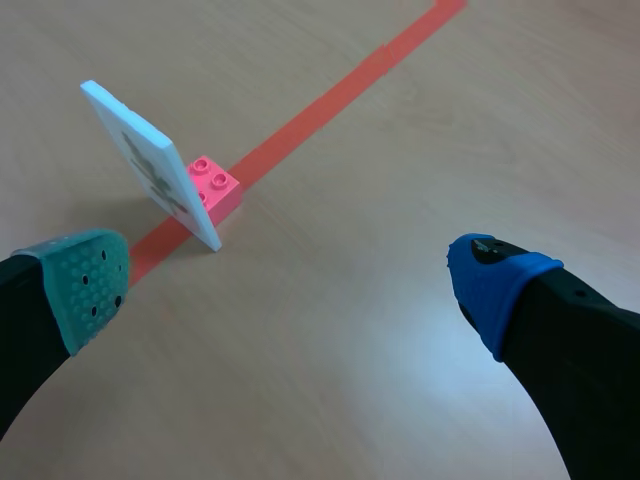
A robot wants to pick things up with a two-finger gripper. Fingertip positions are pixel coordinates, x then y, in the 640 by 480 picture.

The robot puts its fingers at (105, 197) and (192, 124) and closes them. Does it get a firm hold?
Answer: Yes

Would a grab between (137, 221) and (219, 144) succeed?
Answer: Yes

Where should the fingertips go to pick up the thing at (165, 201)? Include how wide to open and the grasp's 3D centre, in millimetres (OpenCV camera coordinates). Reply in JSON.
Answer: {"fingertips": [[126, 178], [174, 140]], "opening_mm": 29, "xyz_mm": [-83, -38, 185]}

